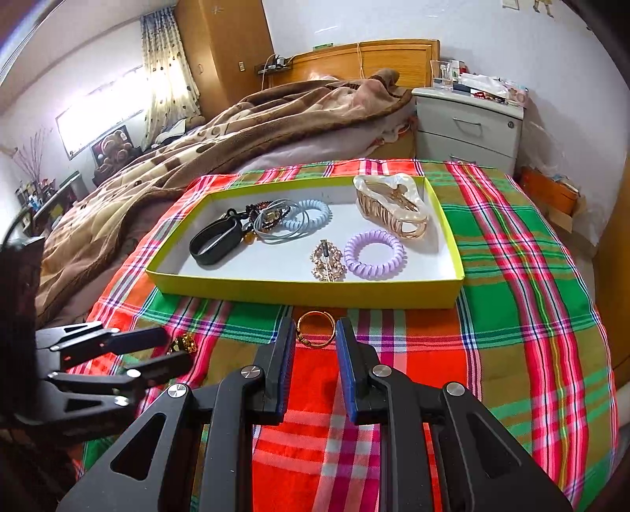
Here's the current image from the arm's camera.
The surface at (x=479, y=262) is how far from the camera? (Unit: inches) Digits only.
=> 7.1
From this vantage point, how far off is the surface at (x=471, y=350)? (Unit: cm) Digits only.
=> 13.1
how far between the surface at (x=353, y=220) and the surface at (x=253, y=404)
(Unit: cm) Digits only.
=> 21.2
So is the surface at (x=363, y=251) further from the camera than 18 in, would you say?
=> No.
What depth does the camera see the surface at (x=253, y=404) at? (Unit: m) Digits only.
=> 0.067
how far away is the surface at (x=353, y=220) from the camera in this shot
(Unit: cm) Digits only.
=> 24.8
